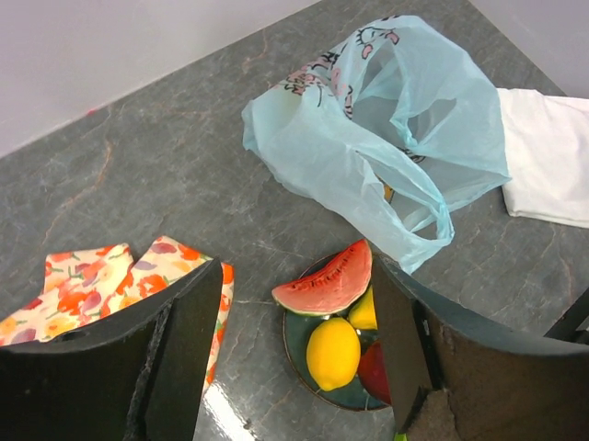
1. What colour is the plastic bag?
The plastic bag is light blue.
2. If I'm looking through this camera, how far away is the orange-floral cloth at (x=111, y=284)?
459 mm
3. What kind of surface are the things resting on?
They are on a dark grey surface with a veined, stone-like look.
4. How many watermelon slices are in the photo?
One
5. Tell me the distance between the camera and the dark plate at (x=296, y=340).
478 mm
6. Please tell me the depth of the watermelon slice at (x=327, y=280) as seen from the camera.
483 mm
